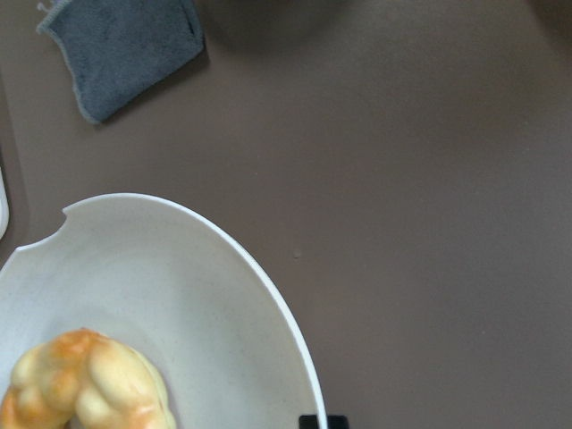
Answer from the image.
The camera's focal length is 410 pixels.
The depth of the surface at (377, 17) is 28 cm.
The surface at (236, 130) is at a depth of 31 cm.
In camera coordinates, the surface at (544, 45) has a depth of 25 cm.
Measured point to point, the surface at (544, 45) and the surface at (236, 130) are 21 cm apart.
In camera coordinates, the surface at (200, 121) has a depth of 32 cm.
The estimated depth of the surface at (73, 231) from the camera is 21 cm.
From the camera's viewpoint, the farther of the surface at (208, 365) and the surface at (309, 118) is the surface at (309, 118).
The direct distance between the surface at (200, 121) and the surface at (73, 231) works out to 14 cm.
